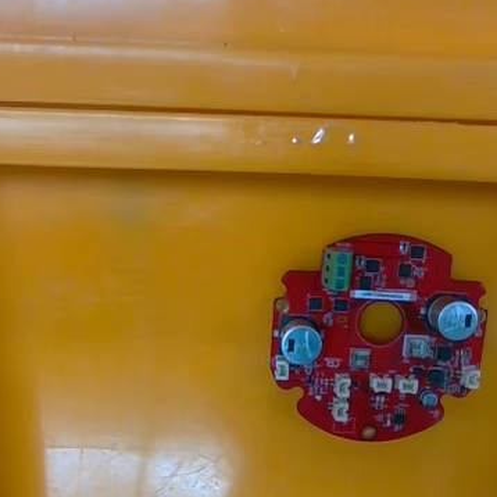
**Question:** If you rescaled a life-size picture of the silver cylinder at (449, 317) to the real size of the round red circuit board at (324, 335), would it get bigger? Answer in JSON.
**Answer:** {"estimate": "yes"}

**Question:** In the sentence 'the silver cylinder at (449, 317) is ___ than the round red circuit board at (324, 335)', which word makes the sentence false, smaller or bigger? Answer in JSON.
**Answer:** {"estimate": "bigger"}

